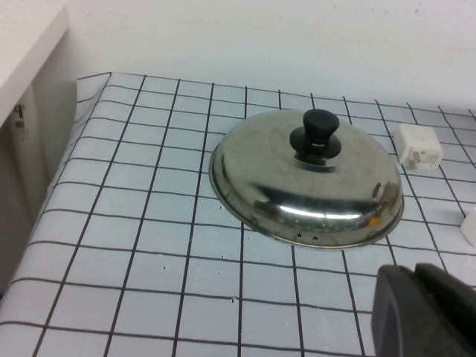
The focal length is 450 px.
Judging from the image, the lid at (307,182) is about 8.4 inches long.
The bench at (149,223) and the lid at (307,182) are 6.4 inches apart.
